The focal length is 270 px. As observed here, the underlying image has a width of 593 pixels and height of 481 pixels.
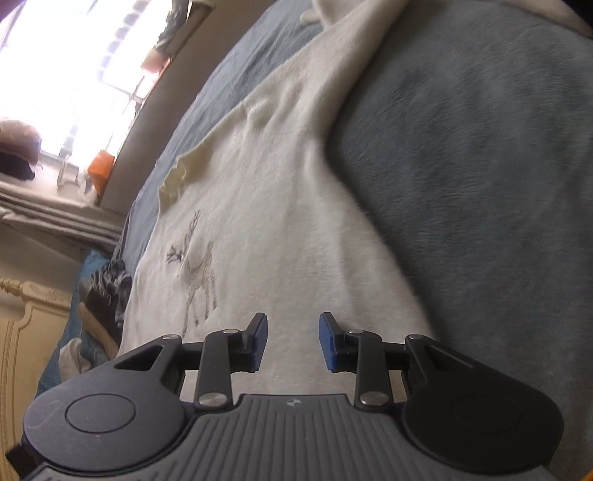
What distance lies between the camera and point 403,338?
0.130 m

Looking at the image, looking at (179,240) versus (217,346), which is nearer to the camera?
(217,346)

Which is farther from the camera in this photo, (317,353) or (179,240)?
(179,240)

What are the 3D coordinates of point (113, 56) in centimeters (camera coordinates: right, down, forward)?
(-135.6, -149.1, 133.8)

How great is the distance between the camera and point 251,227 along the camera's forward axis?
25.1 centimetres

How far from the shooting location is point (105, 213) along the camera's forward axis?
1509 millimetres

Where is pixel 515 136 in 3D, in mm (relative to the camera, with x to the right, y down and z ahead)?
(126, -68, 109)

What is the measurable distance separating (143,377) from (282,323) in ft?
0.449

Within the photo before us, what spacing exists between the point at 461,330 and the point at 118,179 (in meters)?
1.865

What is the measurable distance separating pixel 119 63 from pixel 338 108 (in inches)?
87.88

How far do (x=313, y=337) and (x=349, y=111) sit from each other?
18.0 centimetres

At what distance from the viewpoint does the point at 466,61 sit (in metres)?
0.137

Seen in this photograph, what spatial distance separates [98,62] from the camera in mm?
1314

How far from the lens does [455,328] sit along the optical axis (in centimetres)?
11.7

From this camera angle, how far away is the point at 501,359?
96 mm

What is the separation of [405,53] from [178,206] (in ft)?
1.313

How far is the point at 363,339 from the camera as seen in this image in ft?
0.308

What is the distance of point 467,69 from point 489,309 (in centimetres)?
16.5

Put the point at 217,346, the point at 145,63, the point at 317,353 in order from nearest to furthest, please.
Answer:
1. the point at 217,346
2. the point at 317,353
3. the point at 145,63

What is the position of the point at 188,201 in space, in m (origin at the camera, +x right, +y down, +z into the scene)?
(-0.165, -0.083, 0.407)

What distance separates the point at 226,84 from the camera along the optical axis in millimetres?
514

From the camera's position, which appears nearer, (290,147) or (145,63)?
(290,147)

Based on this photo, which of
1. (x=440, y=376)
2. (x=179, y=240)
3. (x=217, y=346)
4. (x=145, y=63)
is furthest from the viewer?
(x=145, y=63)
